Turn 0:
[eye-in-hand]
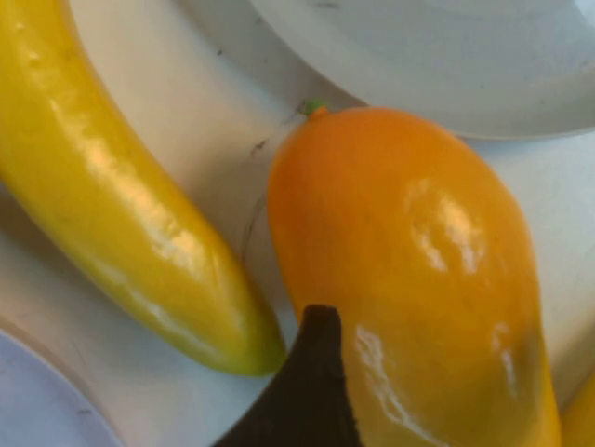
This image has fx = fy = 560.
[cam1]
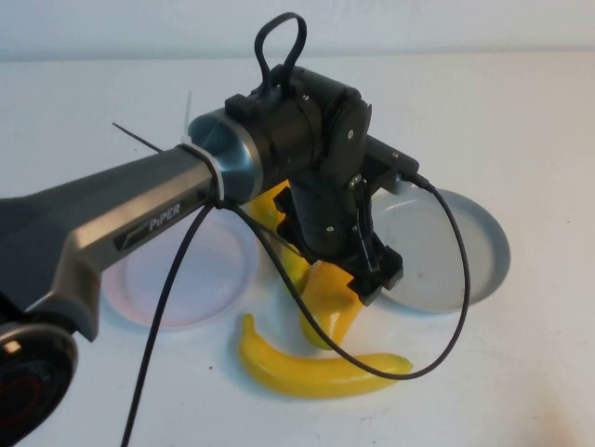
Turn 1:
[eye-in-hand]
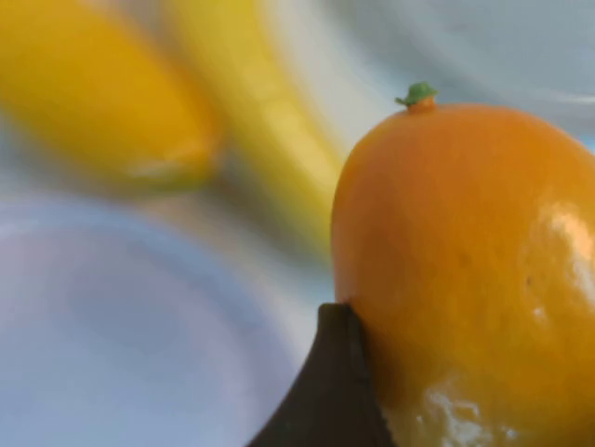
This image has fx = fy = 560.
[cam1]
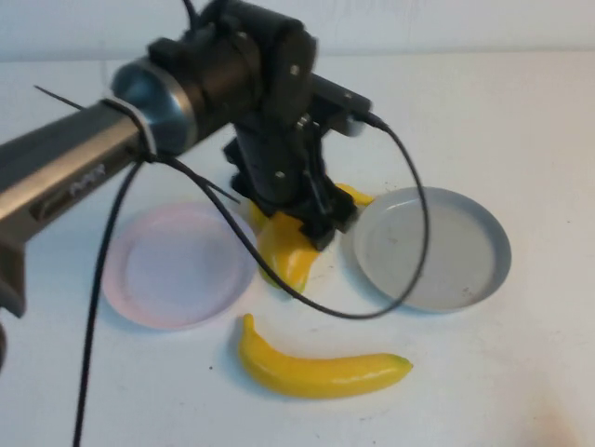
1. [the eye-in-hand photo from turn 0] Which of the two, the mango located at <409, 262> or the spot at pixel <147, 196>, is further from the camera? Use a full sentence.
For the mango located at <409, 262> versus the spot at pixel <147, 196>, the deeper object is the spot at pixel <147, 196>.
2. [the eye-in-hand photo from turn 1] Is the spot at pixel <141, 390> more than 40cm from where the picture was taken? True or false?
False
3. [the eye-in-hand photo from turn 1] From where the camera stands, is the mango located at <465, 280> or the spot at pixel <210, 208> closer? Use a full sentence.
Between the spot at pixel <210, 208> and the mango located at <465, 280>, the nearer to the camera turns out to be the mango located at <465, 280>.
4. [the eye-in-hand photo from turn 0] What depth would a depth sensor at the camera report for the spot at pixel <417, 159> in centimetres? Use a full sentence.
The image puts the spot at pixel <417, 159> at a depth of 12.4cm.
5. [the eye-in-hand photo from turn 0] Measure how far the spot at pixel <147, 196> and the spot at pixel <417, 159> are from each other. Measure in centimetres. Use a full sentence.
The segment joining the spot at pixel <147, 196> and the spot at pixel <417, 159> has a length of 7.0cm.
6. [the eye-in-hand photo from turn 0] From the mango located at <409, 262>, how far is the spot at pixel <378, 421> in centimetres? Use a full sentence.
Between the mango located at <409, 262> and the spot at pixel <378, 421>, the distance is 3.7cm.
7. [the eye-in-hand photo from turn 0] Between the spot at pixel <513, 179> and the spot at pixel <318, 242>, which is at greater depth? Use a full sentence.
From the camera's viewpoint, the farther of the spot at pixel <513, 179> and the spot at pixel <318, 242> is the spot at pixel <513, 179>.
